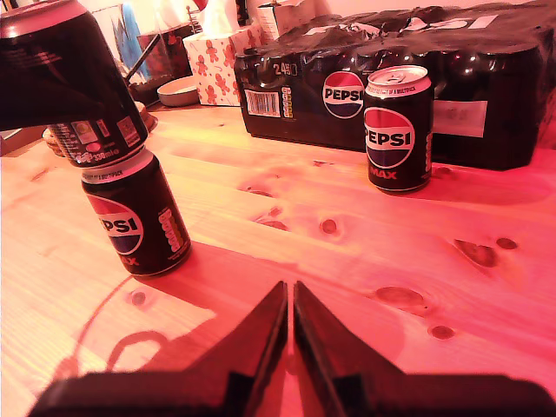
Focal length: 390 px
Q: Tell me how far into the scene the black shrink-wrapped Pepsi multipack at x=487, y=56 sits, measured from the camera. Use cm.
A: The estimated depth of the black shrink-wrapped Pepsi multipack at x=487, y=56 from the camera is 37.1 centimeters.
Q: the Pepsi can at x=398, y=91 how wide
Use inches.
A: For the Pepsi can at x=398, y=91, the width is 2.4 inches.
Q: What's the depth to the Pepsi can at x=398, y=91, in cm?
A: The distance between the lens and the Pepsi can at x=398, y=91 is 35.4 centimeters.
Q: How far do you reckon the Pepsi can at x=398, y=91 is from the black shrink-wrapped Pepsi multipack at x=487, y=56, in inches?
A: The segment joining the Pepsi can at x=398, y=91 and the black shrink-wrapped Pepsi multipack at x=487, y=56 has a length of 3.8 inches.
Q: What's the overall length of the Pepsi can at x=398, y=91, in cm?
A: The overall length of the Pepsi can at x=398, y=91 works out to 12.2 centimeters.
